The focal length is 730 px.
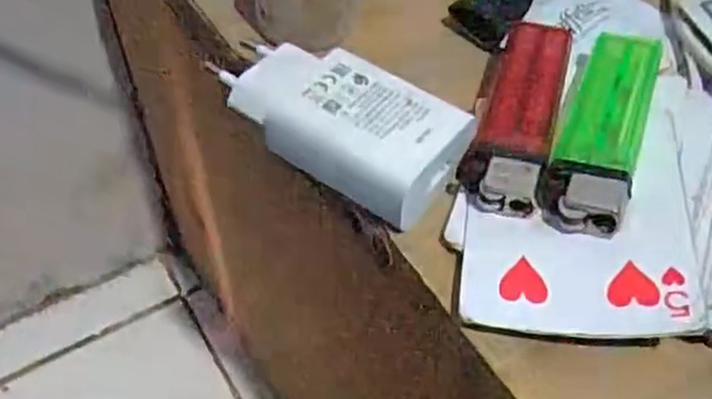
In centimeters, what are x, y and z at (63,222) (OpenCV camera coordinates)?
(-23.3, 1.8, 58.3)

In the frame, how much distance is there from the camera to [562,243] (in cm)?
20.9

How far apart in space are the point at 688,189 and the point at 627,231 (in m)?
0.026

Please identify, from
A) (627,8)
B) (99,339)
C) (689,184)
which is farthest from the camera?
(99,339)

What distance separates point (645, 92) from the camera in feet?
0.776

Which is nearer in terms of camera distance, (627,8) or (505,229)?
(505,229)

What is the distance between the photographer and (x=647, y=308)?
191 mm

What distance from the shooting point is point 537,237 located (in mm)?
211

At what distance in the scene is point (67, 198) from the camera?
22.79 inches

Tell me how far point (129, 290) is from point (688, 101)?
47.9 centimetres

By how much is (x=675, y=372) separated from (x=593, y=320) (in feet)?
0.088

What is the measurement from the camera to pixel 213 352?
1.859 feet

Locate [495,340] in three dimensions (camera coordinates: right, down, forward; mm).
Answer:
(38, 38, 198)

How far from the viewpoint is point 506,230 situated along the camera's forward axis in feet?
0.702

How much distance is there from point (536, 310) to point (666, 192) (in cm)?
5.7

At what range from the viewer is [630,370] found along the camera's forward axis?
7.65 inches

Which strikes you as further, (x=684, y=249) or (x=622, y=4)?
(x=622, y=4)

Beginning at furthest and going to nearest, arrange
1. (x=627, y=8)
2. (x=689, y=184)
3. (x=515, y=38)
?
(x=627, y=8), (x=515, y=38), (x=689, y=184)

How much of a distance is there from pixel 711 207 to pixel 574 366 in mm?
64

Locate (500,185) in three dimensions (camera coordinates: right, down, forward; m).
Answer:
(0.042, -0.004, 0.213)

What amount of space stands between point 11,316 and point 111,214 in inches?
4.32

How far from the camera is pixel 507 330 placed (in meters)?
0.195
